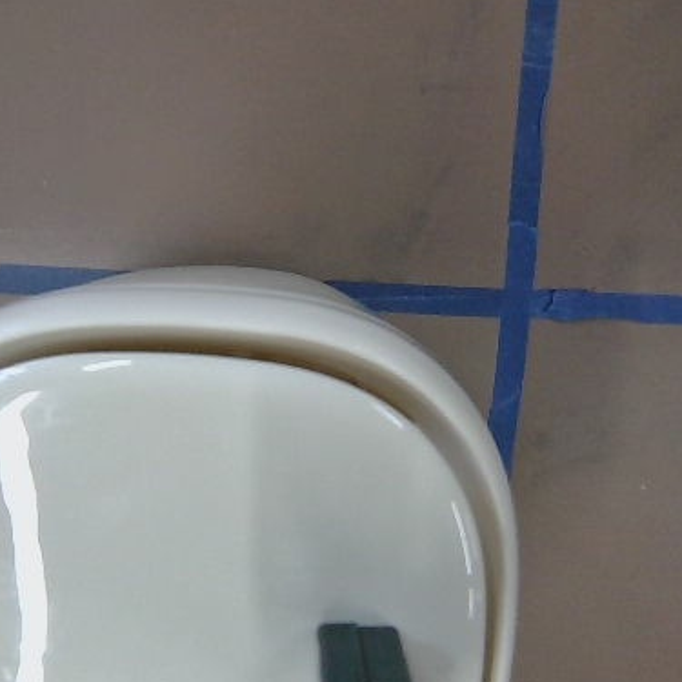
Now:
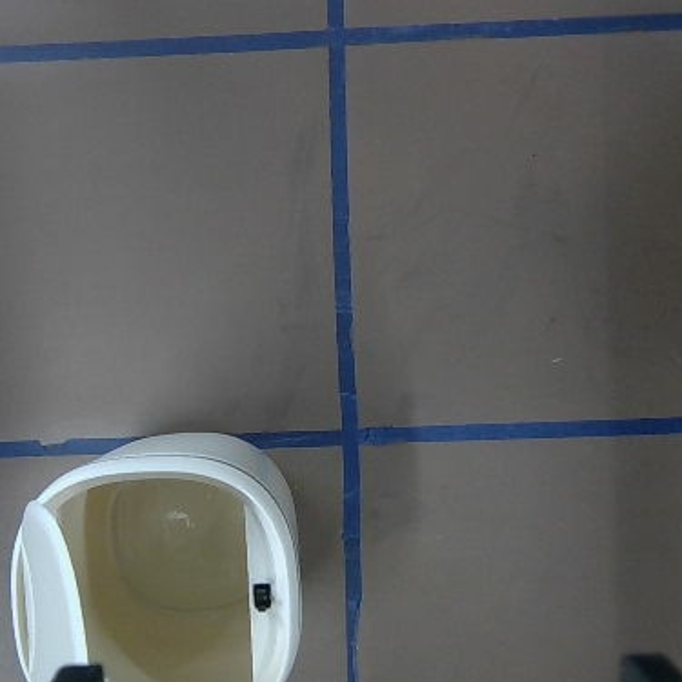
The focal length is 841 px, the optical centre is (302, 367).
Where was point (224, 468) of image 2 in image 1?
[378, 324]
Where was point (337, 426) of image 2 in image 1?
[496, 282]
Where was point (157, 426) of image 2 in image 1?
[171, 252]
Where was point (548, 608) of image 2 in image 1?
out of view
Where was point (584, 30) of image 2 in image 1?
out of view
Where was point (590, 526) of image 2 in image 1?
out of view
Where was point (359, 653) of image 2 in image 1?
hidden
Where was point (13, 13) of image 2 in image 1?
out of view
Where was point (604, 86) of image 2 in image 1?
out of view
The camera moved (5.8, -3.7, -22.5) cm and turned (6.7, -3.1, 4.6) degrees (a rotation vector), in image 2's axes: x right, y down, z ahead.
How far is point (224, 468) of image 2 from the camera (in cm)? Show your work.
In image 1: (378, 324)
Lens distortion: small
With the camera's turn undone = (378, 324) rotated by (-6.7, 3.1, -4.6) degrees = (424, 415)
Disparity in x = 424 − 224 = 200 px
Pixels from centre = 424 − 302 = 122 px
Depth = (focal length × move right − pixels from centre × move ahead) ÷ disparity = (841 × 5.8 − 122 × (-22.5)) ÷ 200 = (4877.8 − (-2745)) ÷ 200 = 7622.8 ÷ 200 = 38.1 cm
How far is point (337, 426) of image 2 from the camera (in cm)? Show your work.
In image 1: (496, 282)
Lens distortion: small
With the camera's turn undone = (496, 282) rotated by (-6.7, 3.1, -4.6) degrees = (540, 363)
Disparity in x = 540 − 337 = 203 px
Pixels from centre = 540 − 302 = 238 px
Depth = (focal length × move right − pixels from centre × move ahead) ÷ disparity = (841 × 5.8 − 238 × (-22.5)) ÷ 203 = (4877.8 − (-5355)) ÷ 203 = 10232.8 ÷ 203 = 50.4 cm
